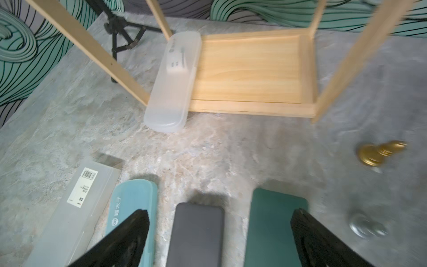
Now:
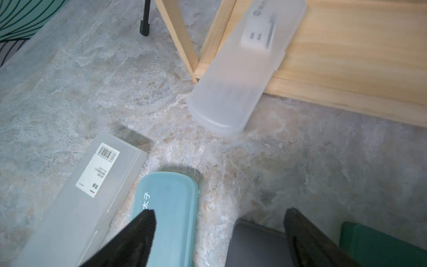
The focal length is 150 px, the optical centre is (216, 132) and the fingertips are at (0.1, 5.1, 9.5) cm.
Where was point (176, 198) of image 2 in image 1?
[140, 197]
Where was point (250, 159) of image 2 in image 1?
[192, 160]
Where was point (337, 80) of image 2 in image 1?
[242, 95]
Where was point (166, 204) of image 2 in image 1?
[134, 203]
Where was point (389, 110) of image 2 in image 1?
[274, 110]
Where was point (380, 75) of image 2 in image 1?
[267, 88]
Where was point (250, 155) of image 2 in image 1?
[193, 157]
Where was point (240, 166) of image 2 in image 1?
[186, 166]
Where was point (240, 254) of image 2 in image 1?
[179, 223]
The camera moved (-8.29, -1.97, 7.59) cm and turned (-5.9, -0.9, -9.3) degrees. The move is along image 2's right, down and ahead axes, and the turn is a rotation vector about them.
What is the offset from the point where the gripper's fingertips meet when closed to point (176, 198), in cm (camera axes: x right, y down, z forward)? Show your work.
In image 1: (140, 197)
Lens distortion: small
With the camera's turn undone = (140, 197) rotated by (5.9, 0.9, 9.3) degrees = (138, 167)
Shift in x = 138 - 176 = -38 px
Pixels from centre = 138 - 216 = -78 px
Depth = (focal length * move right - pixels from centre * move ahead) / shift = (150 * (-8.29) - (-78) * 7.59) / (-38) = (-1243.5 - (-592.02)) / (-38) = -651.48 / (-38) = 17.1 cm
Right of the camera ≈ -4.5 cm
Down from the camera ≈ 7.1 cm
Offset = (right, down, depth) - fingertips = (-4.5, 7.1, 17.1) - (0.1, 5.1, 9.5) = (-4.6, 2.0, 7.6) cm
Between the fingers? no
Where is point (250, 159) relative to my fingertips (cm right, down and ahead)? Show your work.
In image 1: (192, 160)
Lens distortion: small
With the camera's turn undone = (192, 160) rotated by (5.9, 0.9, 9.3) degrees = (192, 140)
Shift in x = 192 - 250 = -58 px
Pixels from centre = 192 - 216 = -24 px
Depth = (focal length * move right - pixels from centre * move ahead) / shift = (150 * (-8.29) - (-24) * 7.59) / (-58) = (-1243.5 - (-182.16)) / (-58) = -1061.34 / (-58) = 18.3 cm
Right of the camera ≈ 4.1 cm
Down from the camera ≈ 3.1 cm
Offset = (right, down, depth) - fingertips = (4.1, 3.1, 18.3) - (0.1, 5.1, 9.5) = (4.0, -2.0, 8.8) cm
Between the fingers? no
